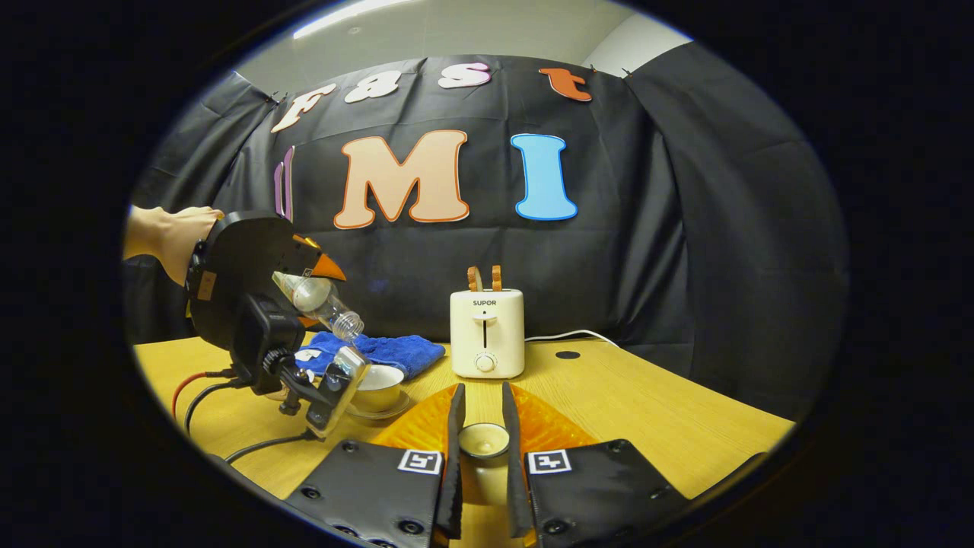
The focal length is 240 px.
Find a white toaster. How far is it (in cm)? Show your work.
Location: (485, 310)
Edges: (450, 335), (523, 333)
Size in pixels = sqrt((523 - 450)^2 + (335 - 333)^2) = 73 px
Physical size: about 12.3 cm
Distance from the camera = focal length * physical size / size in pixels = 240 * 12.3 / 73 = 40.4 cm
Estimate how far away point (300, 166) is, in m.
0.549
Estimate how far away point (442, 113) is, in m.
0.581
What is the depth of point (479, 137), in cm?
58.6
